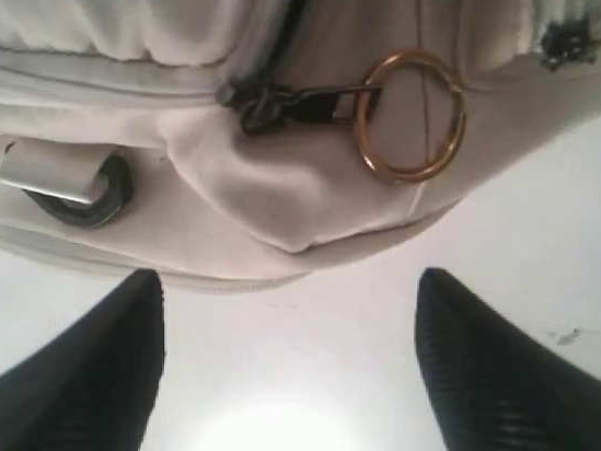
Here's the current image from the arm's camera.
how should the end effector move to reach the bag at <143, 84>, relative to itself
Options: 32 millimeters left, then 46 millimeters up, then 18 millimeters forward | 32 millimeters left, then 46 millimeters down, then 18 millimeters forward | 32 millimeters right, then 46 millimeters down, then 18 millimeters forward | 32 millimeters right, then 46 millimeters up, then 18 millimeters forward
=> 32 millimeters left, then 46 millimeters up, then 18 millimeters forward
